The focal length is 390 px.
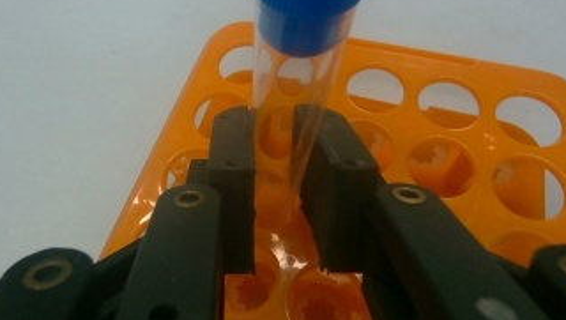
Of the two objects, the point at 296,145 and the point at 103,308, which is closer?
the point at 103,308

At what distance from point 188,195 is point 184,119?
0.183 ft

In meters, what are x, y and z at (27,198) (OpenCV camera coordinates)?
(-0.115, 0.018, 0.164)

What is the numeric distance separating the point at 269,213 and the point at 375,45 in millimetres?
76

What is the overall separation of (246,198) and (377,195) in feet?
0.084

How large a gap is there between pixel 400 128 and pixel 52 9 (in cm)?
21.6

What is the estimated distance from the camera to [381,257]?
7.6cm

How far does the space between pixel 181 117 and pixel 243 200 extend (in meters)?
0.058

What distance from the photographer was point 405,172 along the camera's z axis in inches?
4.49

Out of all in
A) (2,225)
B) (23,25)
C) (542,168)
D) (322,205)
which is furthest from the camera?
(23,25)

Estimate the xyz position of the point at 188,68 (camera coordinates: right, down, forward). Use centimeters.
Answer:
(-4.9, -4.8, 19.3)

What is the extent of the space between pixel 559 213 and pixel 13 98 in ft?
0.766

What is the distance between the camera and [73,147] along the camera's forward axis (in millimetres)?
175

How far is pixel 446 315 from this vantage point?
0.051 meters

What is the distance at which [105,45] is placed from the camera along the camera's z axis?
0.663ft

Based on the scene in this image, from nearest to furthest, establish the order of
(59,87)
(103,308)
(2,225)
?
1. (103,308)
2. (2,225)
3. (59,87)

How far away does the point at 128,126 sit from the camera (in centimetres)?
17.9

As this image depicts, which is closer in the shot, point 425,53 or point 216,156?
point 216,156

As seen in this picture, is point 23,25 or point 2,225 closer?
point 2,225

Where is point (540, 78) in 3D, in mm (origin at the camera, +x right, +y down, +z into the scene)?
(80, -26, 126)

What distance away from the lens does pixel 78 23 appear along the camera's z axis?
21.0 cm

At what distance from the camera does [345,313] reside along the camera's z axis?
0.097 m

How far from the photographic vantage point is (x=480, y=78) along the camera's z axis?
0.127 meters
